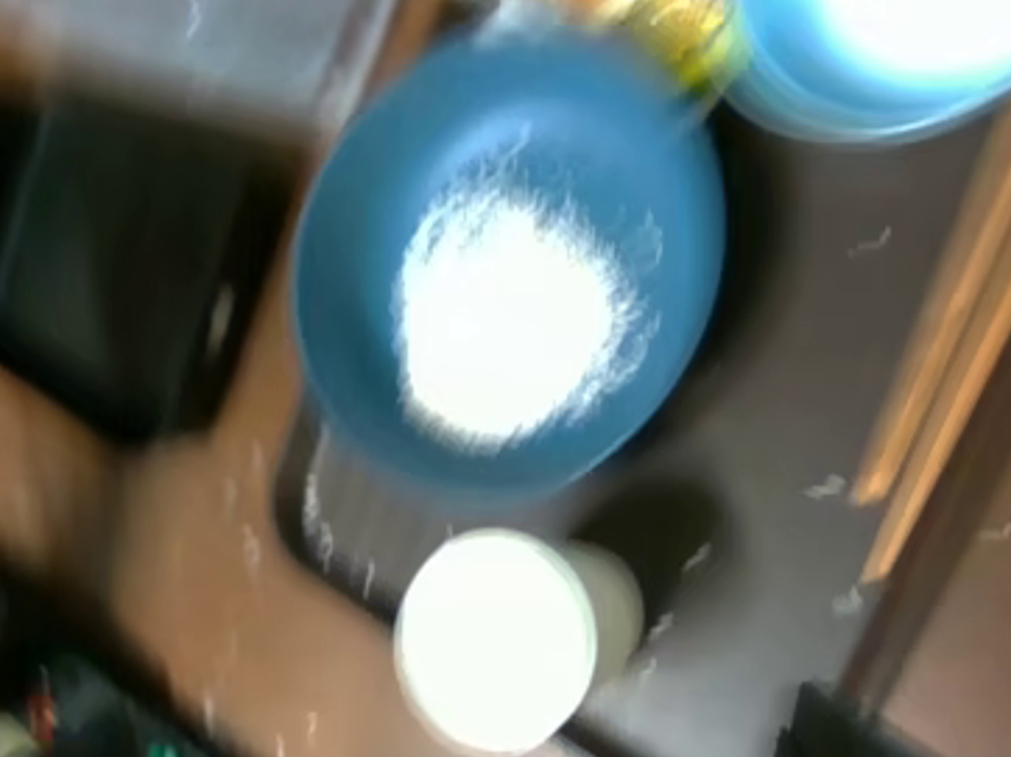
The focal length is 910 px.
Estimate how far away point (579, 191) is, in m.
0.408
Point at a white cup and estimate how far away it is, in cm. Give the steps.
Pixel: (520, 610)
Opposite edges: (439, 552), (579, 704)
Apparent span = sqrt((579 - 439)**2 + (704 - 552)**2) = 207 px
True span ~ 7.4 cm
Distance = focal length * true span / apparent span = 910 * 7.4 / 207 = 32.5 cm
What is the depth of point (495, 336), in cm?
42.5
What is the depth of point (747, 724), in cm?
35.9
